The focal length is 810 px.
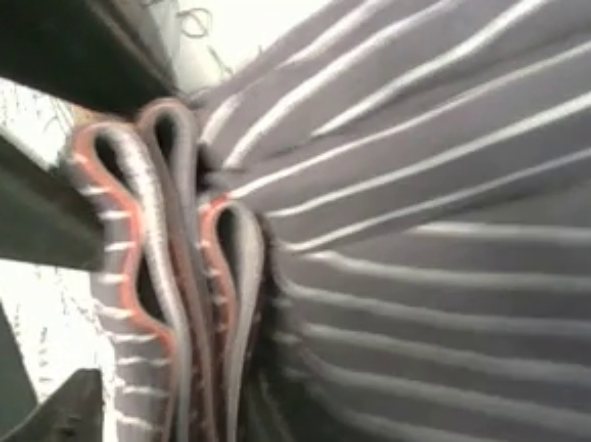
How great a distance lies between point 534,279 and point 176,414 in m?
0.06

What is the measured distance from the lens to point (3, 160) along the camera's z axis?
0.13 metres

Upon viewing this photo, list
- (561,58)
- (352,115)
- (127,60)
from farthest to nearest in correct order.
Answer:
(127,60) > (352,115) > (561,58)

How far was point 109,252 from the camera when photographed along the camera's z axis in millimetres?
144

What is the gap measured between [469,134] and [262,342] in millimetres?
56

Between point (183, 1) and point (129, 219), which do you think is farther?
point (183, 1)

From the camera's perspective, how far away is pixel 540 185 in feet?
0.38

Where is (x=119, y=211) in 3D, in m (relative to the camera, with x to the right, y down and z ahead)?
(-0.031, -0.002, 0.138)

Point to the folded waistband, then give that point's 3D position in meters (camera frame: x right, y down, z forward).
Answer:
[180,377], at (-0.020, 0.027, 0.138)

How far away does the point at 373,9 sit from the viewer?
13.2cm

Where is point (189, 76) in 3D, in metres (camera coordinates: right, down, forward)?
(-0.023, -0.030, 0.171)

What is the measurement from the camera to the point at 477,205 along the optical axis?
122mm

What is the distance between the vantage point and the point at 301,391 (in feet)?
0.44

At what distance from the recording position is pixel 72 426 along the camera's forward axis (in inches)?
4.20

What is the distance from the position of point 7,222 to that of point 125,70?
0.04 metres

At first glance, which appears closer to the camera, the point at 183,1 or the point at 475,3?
the point at 475,3

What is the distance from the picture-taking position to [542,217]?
11.6 cm

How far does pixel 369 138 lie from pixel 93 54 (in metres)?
0.07
